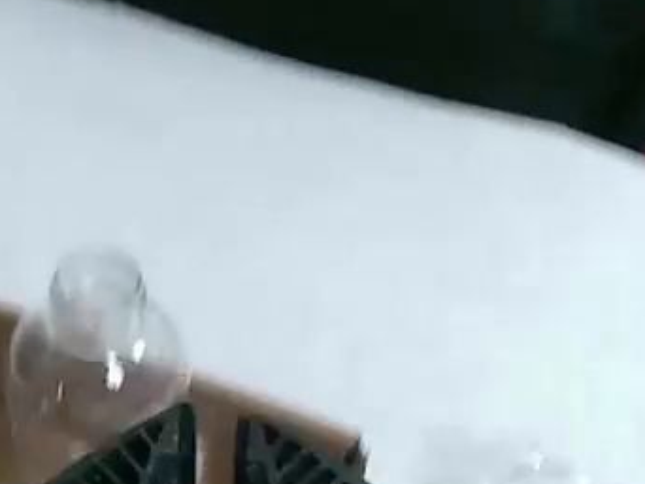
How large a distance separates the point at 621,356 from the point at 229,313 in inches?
6.34

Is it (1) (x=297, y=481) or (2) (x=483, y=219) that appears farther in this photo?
(2) (x=483, y=219)

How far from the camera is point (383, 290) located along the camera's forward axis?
358mm

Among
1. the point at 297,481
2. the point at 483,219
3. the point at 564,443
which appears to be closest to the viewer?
the point at 297,481

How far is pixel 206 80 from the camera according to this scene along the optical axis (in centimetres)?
45.1

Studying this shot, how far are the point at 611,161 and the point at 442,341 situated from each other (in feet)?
0.592

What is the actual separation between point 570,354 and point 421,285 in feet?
0.215

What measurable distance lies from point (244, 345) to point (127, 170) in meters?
0.114

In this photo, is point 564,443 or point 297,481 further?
point 564,443

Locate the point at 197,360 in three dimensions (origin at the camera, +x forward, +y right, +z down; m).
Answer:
(0.310, -0.046, 0.044)

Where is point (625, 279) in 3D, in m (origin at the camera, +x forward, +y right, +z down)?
(0.394, 0.135, 0.017)

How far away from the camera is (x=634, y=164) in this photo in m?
0.466

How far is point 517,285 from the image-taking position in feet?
1.235

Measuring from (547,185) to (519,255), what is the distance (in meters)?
0.061

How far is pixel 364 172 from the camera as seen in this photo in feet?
1.370

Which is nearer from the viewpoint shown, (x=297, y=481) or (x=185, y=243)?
(x=297, y=481)

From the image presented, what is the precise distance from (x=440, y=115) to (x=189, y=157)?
0.474 ft

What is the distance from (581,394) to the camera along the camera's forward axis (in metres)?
0.335

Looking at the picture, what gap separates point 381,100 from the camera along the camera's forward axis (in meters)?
0.468

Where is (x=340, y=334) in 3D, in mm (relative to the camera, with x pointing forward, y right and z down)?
(334, 7, 36)

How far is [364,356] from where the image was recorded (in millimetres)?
327

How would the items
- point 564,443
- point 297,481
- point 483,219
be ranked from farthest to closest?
1. point 483,219
2. point 564,443
3. point 297,481

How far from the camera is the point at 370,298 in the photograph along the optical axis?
0.352 metres
